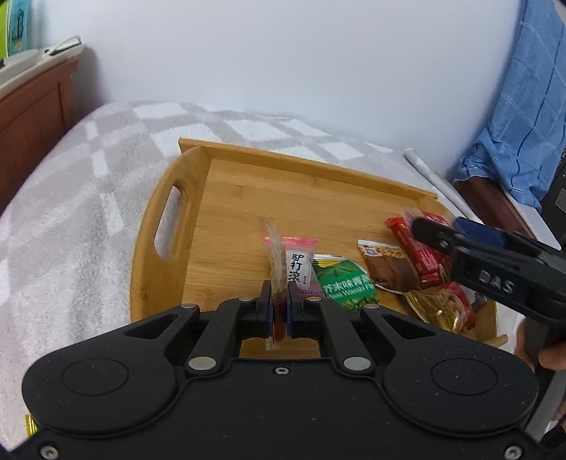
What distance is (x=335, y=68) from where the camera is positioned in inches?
18.00

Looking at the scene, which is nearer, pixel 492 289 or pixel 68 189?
pixel 492 289

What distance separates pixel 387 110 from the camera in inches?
20.78

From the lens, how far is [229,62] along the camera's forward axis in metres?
0.434

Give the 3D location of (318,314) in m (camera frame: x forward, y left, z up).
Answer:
(0.100, -0.015, -0.036)

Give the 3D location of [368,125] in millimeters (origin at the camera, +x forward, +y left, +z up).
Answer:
(556, -200, 226)

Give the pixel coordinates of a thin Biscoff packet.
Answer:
(278, 262)

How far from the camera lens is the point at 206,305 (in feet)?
0.585

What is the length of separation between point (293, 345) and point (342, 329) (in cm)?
10.9

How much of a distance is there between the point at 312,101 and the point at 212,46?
9.32 inches

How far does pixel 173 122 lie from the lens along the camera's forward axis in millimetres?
372

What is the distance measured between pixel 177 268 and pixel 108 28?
514 mm

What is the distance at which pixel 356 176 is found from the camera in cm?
33.1

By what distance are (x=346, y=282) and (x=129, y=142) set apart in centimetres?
31.7

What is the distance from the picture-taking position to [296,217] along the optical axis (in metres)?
0.267

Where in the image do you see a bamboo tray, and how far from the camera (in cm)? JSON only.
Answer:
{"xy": [244, 191], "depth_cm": 27.3}

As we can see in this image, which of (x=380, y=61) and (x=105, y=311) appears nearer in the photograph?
(x=105, y=311)

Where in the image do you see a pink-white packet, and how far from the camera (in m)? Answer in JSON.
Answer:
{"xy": [301, 262], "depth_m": 0.197}

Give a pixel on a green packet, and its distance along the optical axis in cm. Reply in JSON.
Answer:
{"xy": [345, 283], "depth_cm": 20.0}

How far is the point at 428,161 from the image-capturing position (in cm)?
63.7
